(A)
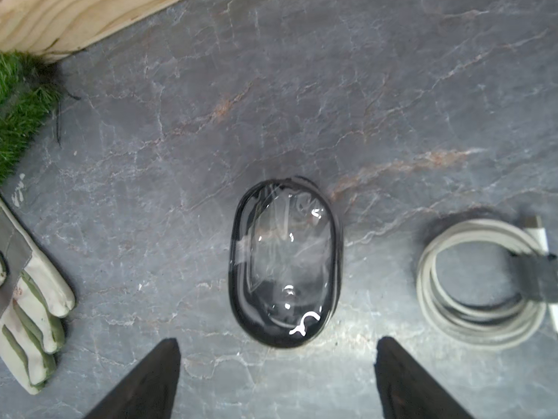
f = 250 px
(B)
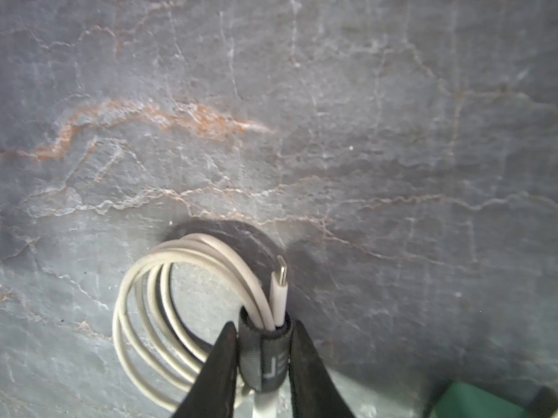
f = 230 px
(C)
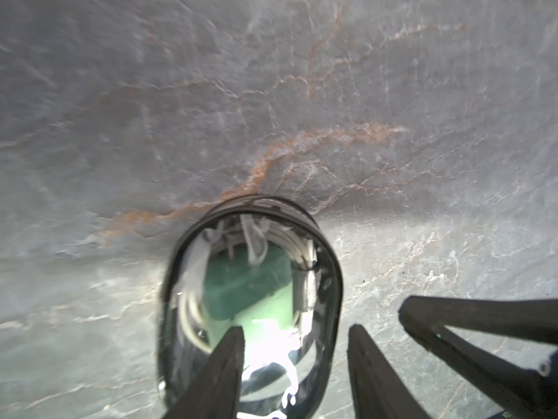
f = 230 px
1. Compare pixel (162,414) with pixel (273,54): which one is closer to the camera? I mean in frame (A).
Pixel (162,414)
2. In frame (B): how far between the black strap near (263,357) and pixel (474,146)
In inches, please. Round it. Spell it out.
Four inches
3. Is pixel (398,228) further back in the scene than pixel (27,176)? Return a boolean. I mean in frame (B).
False
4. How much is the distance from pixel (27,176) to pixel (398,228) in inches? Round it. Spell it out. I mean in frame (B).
Seven inches
